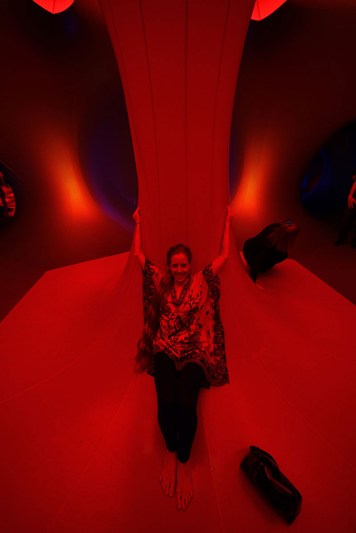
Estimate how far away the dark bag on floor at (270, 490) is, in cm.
86.0
